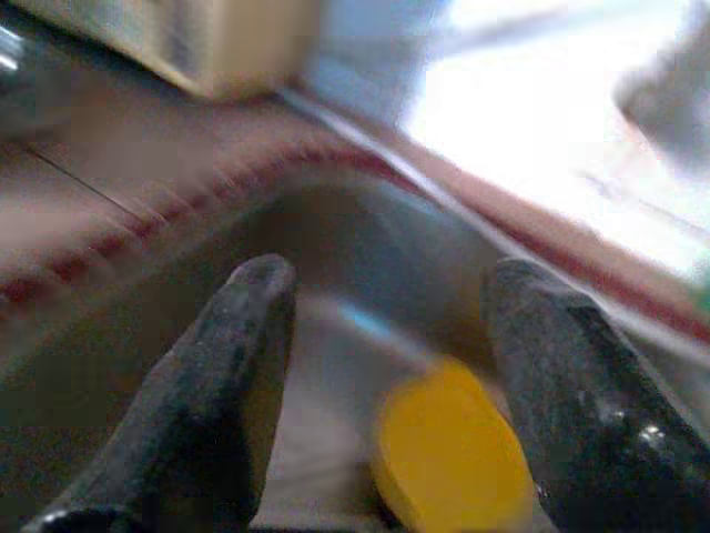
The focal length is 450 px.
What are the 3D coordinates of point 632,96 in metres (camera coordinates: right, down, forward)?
(0.207, -0.120, 0.326)

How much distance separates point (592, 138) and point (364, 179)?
18.6cm

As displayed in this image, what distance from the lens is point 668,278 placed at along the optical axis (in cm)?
35.8

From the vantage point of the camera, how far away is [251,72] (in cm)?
31.7

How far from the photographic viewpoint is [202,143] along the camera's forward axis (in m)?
0.299

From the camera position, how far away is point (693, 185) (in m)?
0.335

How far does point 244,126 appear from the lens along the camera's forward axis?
1.108ft

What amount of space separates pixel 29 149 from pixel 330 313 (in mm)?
235

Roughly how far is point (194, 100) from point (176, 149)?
79mm

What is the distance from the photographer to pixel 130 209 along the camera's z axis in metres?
0.226

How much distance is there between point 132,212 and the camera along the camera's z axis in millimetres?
224

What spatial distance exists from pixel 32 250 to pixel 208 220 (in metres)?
0.085

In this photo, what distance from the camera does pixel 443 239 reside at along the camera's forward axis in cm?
33.5

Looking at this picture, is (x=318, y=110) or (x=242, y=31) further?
(x=318, y=110)

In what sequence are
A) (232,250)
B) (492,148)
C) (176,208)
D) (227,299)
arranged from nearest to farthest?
(227,299) → (176,208) → (232,250) → (492,148)

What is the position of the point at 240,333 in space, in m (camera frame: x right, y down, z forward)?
(-0.017, 0.011, 0.064)

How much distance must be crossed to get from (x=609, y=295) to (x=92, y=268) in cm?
31.5

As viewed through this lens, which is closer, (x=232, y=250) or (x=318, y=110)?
(x=232, y=250)

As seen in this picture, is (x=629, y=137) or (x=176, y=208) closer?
(x=176, y=208)

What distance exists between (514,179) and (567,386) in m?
0.352

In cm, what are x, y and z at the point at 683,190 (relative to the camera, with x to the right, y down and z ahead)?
(25.5, -5.2, 33.9)

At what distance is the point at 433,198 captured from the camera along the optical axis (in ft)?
1.079

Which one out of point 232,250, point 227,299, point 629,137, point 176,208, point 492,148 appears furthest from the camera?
point 492,148
